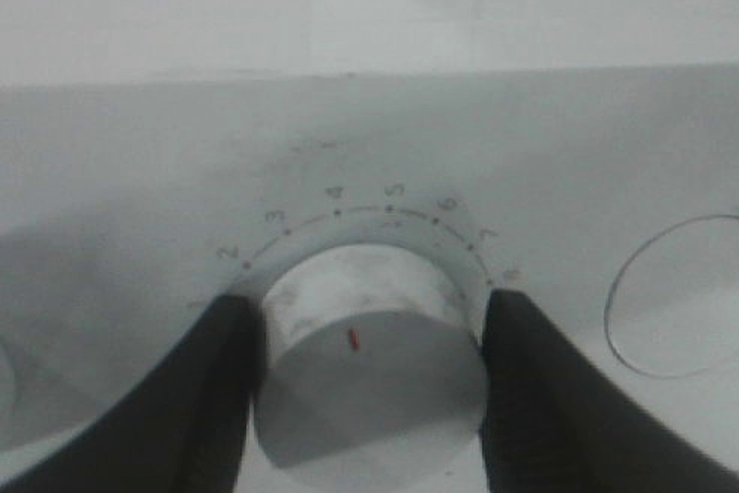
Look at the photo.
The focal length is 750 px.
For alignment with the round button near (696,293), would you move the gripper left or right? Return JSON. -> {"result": "right"}
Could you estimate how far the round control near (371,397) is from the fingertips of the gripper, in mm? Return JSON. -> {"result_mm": 13}
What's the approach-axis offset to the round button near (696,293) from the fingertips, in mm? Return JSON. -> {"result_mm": 17}
